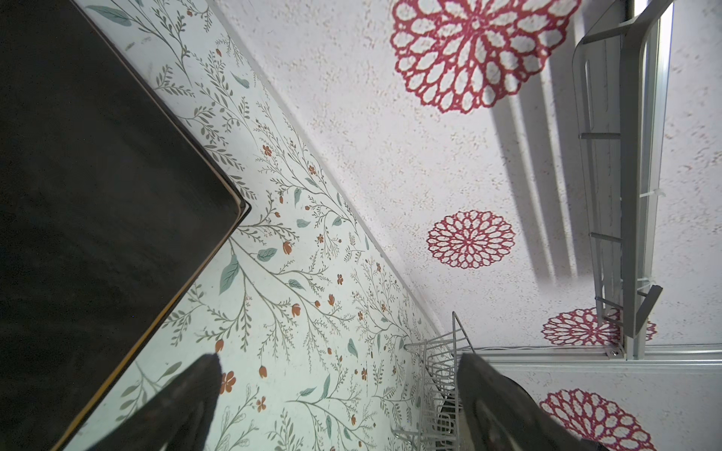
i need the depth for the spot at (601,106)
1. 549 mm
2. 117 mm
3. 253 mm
3
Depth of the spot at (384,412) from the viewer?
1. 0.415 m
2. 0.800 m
1
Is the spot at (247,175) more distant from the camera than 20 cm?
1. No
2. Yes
2
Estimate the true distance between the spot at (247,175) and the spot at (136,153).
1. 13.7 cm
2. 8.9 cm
1
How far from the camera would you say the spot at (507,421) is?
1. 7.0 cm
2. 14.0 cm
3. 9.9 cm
1
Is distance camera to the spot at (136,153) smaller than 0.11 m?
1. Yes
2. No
2
